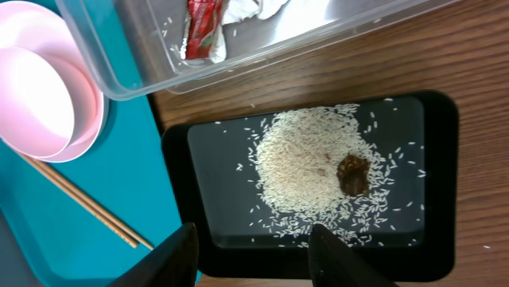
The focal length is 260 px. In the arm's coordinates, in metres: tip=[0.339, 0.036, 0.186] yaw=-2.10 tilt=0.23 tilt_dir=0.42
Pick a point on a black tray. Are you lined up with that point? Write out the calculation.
Black tray: pixel (203, 151)
Where the gripper would land: (287, 124)
Offset right in the picture ≈ -0.096 m
Offset up in the picture ≈ -0.036 m
Picture right, in the arm's axes = (cos(yaw), sin(yaw)) = (cos(-2.10), sin(-2.10)) = (-0.505, -0.863)
Picture up, in the arm's axes = (-sin(yaw), cos(yaw)) = (0.863, -0.505)
Move = offset right × picture right + offset up × picture up = -0.096 × (-0.505, -0.863) + (-0.036) × (0.863, -0.505) = (0.017, 0.101) m
New position = tip + move = (0.339, 0.036) + (0.017, 0.101) = (0.356, 0.137) m
Length of the move = √(0.017² + 0.101²) = 0.102 m
Lined up (within 0.02 m)? 0.102 ≥ 0.02, so no
